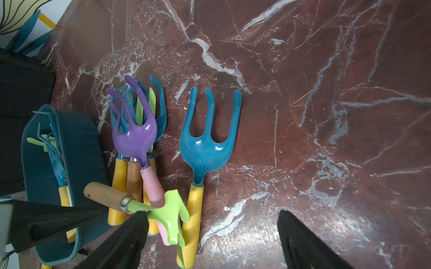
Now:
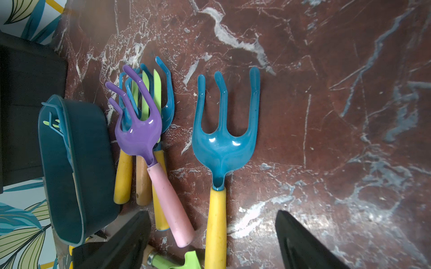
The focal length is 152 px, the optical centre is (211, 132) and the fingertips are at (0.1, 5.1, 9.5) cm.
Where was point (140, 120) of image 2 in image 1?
[137, 125]
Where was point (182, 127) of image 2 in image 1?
[173, 137]
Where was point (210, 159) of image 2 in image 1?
[193, 159]
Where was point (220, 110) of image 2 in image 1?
[206, 119]
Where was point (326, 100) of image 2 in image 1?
[288, 114]
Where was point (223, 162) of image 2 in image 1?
[205, 163]
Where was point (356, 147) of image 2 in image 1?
[311, 149]
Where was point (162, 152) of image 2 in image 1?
[154, 160]
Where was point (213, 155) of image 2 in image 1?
[196, 156]
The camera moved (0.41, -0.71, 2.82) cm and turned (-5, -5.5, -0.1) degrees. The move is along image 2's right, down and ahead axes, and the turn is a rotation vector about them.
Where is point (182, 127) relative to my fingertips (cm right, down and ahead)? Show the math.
Match in image 1: (173, 137)
Lens distortion: small
Corrected for the turn = (173, 137) rotated by (5, 5.5, 0.1) degrees = (188, 124)
Disparity in x = 188 - 182 = 6 px, too small to triangulate
Depth by eye ≈ 20.7 cm
Right of the camera = (x - centre x) · depth / focal length = (182 - 211) · 20.7 / 152 = -3.9 cm
Down from the camera = (y - centre y) · depth / focal length = (127 - 132) · 20.7 / 152 = -0.7 cm
Offset = (right, down, depth) - fingertips = (-3.9, -0.7, 20.7) - (0.1, 5.1, 9.5) = (-4.0, -5.8, 11.2) cm
Is that point where the fingertips would close? no
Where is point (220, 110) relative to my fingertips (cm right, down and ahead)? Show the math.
Match in image 1: (206, 119)
Lens distortion: small
Corrected for the turn = (206, 119) rotated by (5, 5.5, 0.1) degrees = (221, 105)
Disparity in y = 105 - 110 = -5 px, too small to triangulate
Depth by eye ≈ 16.4 cm
Right of the camera ≈ 0.9 cm
Down from the camera ≈ -2.1 cm
Offset = (right, down, depth) - fingertips = (0.9, -2.1, 16.4) - (0.1, 5.1, 9.5) = (0.8, -7.2, 6.9) cm
Is that point where the fingertips would close? no
